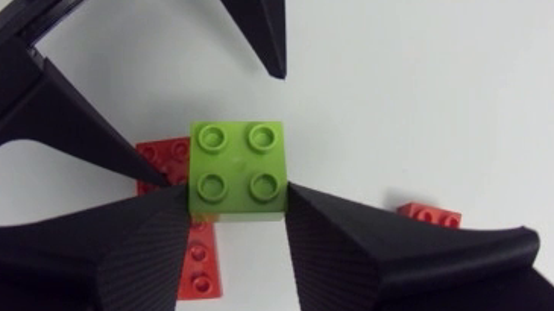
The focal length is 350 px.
Operator: Calculate the distance from pixel <120, 59> to pixel <78, 252>. I need it in inches. A rough figure will do. Return JSON.
Robot: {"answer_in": 7}
Operator: How far does pixel <310, 269> sit from pixel <342, 194> (inches)? A rough figure will do. Return JSON.
Robot: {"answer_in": 4}
Operator: Pixel <192, 155> from pixel <225, 217>, distance (inches)? A rough figure will do. Return JSON.
Robot: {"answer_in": 1}
Operator: How far away does pixel <120, 59> sit from the point where this was shot (inches)? A rough figure will do. Return JSON.
Robot: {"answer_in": 8}
